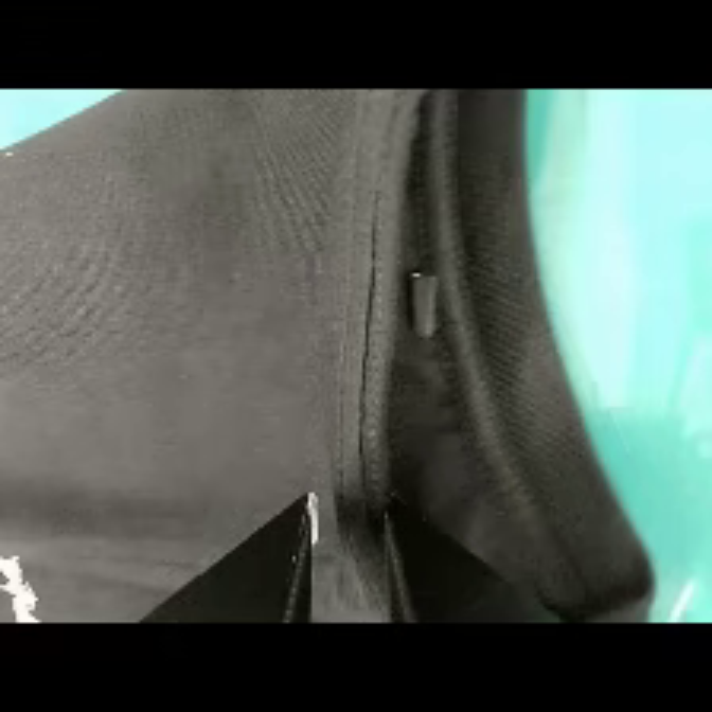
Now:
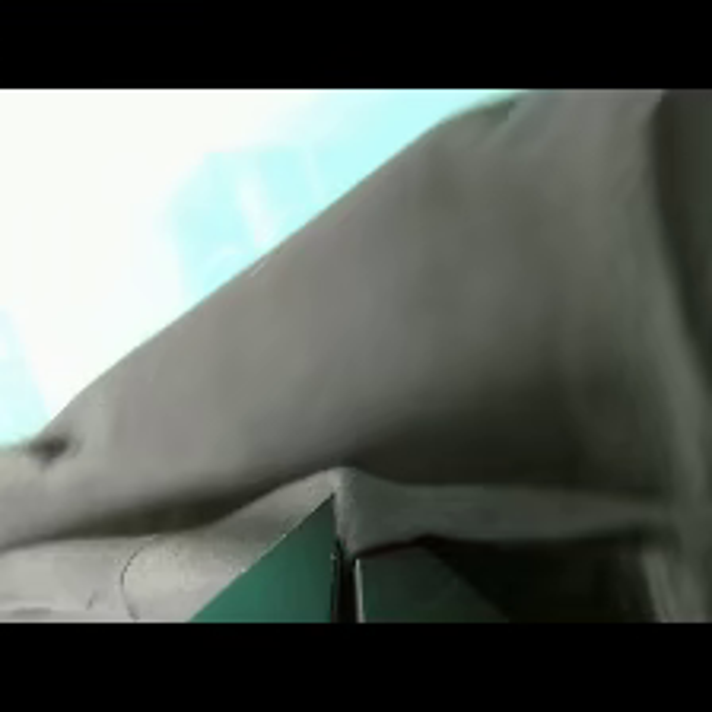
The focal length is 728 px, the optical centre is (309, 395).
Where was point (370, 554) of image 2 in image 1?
on the gripper
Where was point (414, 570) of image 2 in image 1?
on the gripper
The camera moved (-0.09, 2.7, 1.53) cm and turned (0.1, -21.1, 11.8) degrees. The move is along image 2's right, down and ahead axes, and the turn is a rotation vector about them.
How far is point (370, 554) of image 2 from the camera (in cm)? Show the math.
Same point in image 1: it moves with the camera, so can't triangulate
Depth by eye ≈ 15.6 cm
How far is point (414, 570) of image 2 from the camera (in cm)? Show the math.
Same point in image 1: it moves with the camera, so can't triangulate
Depth by eye ≈ 14.7 cm
